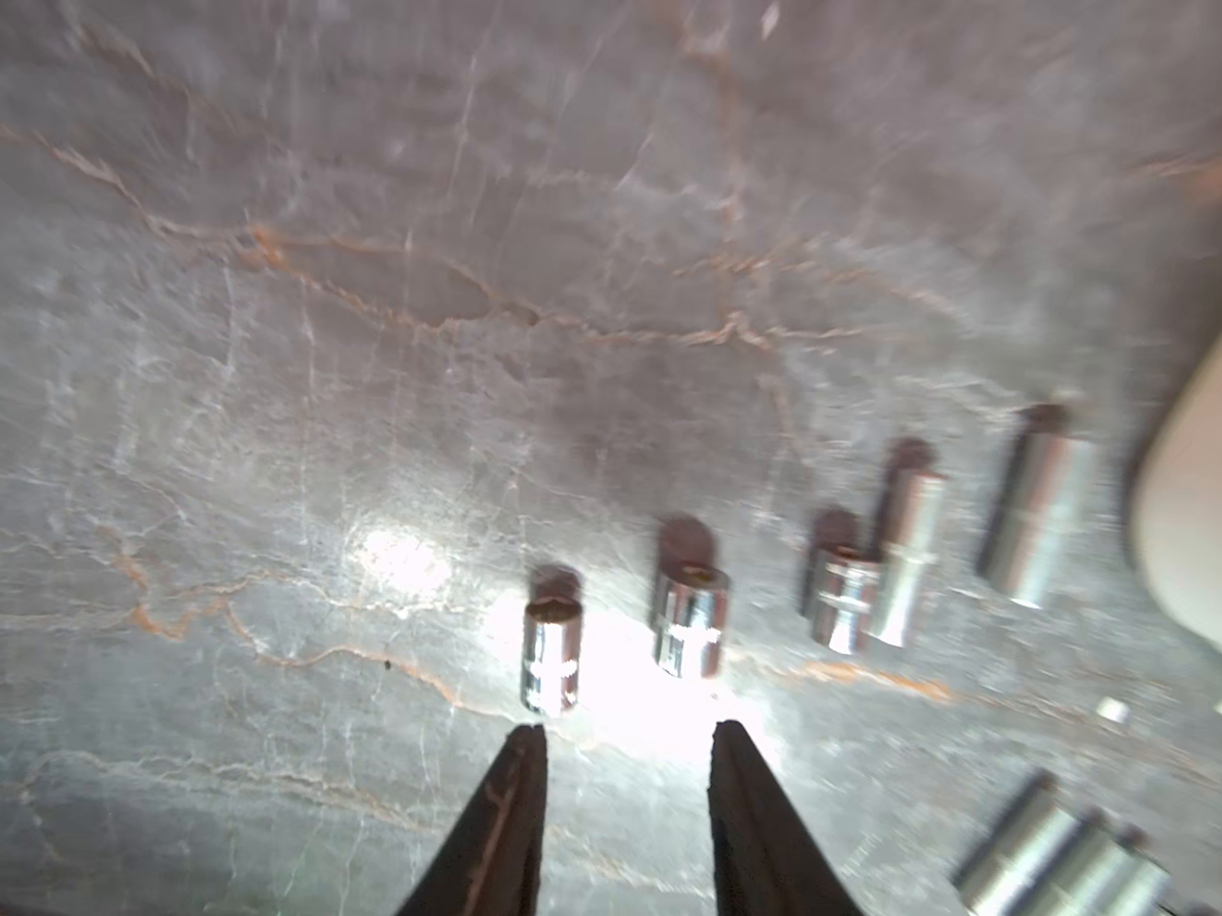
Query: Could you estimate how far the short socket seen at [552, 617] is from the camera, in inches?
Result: 5.5 in
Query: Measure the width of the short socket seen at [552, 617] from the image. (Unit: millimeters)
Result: 15 mm
